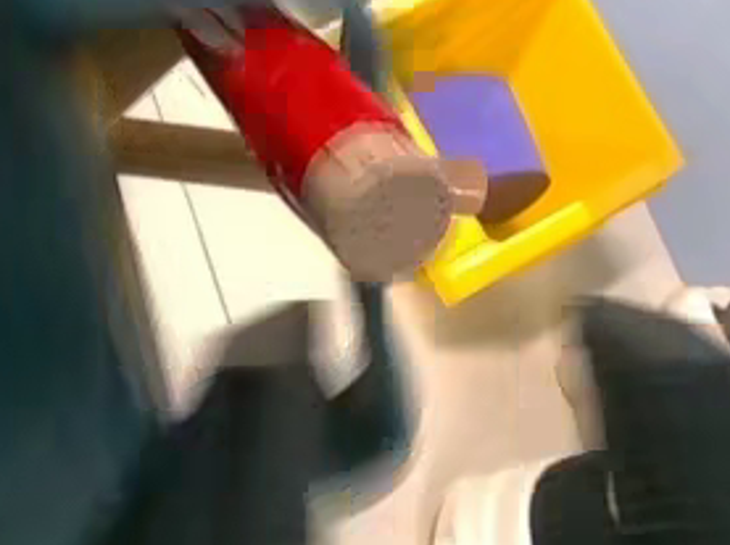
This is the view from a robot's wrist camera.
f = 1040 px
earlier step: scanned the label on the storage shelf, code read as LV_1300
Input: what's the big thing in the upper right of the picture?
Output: it's an open yellow bin or box with a purple cylinder-like object inside.
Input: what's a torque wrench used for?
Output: it's used to tighten a bolt or nut to a specific torque.
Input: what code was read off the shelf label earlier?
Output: LV_1300
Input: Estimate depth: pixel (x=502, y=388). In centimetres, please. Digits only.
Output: 45.9
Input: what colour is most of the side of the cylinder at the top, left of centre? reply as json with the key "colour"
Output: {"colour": "red"}
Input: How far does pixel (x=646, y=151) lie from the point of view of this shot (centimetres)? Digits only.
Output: 48.8
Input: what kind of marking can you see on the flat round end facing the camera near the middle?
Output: small dark specks
